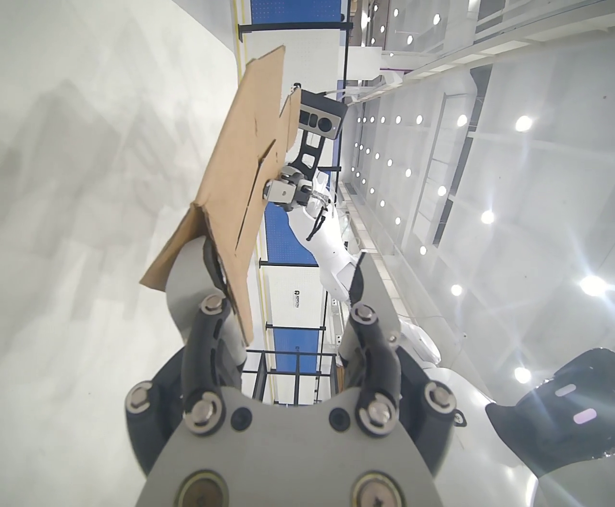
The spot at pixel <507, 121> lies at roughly 3172 millimeters from the camera.
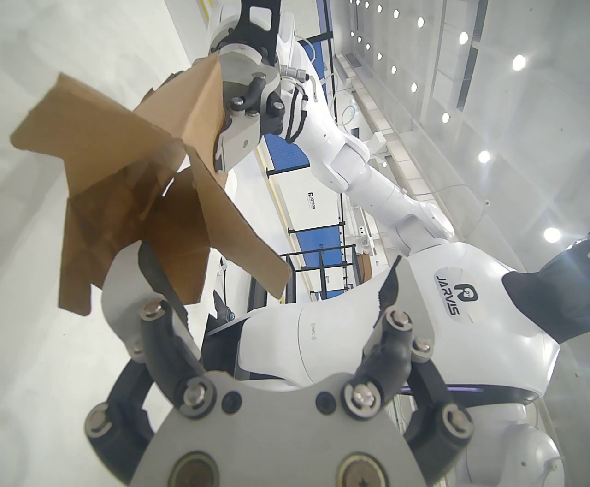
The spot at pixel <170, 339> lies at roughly 75 millimeters from the camera.
